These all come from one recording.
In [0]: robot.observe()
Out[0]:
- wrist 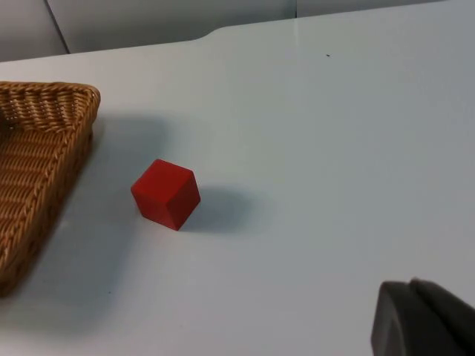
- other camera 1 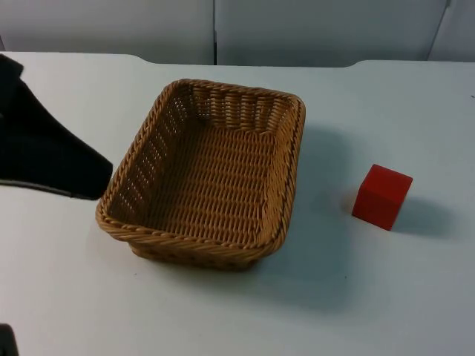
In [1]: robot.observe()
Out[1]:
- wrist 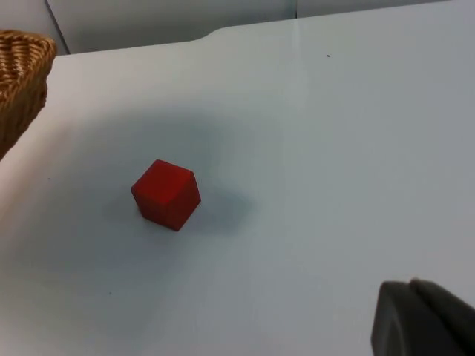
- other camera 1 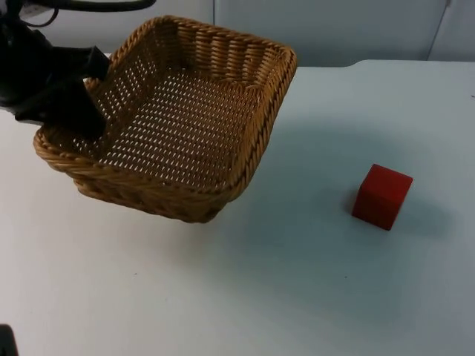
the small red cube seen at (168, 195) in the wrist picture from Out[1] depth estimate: 467 mm
